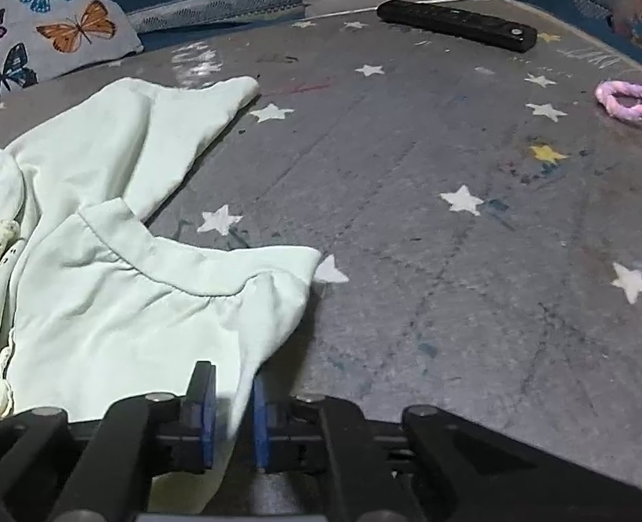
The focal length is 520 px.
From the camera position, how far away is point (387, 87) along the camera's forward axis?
0.364m

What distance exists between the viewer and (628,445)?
0.151 meters

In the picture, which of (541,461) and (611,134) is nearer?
(541,461)

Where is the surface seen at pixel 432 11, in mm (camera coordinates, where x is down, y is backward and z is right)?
(-238, -454, 116)

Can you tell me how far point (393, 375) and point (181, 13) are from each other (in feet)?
5.616

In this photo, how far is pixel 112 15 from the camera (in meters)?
1.381

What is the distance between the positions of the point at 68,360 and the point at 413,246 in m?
0.158

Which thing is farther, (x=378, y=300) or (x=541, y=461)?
(x=378, y=300)

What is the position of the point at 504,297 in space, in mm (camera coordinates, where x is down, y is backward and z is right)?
(15, -207, 77)

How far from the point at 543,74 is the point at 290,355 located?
0.319 metres

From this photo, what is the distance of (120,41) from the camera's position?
4.545 feet

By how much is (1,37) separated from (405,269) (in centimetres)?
156.9

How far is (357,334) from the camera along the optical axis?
0.200 m

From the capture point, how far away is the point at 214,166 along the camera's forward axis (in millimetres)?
300

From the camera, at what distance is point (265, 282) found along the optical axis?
176 mm

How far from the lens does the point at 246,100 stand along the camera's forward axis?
1.151 feet

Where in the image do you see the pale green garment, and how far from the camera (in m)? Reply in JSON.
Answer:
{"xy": [64, 268], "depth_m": 0.215}

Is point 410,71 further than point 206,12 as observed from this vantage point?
No
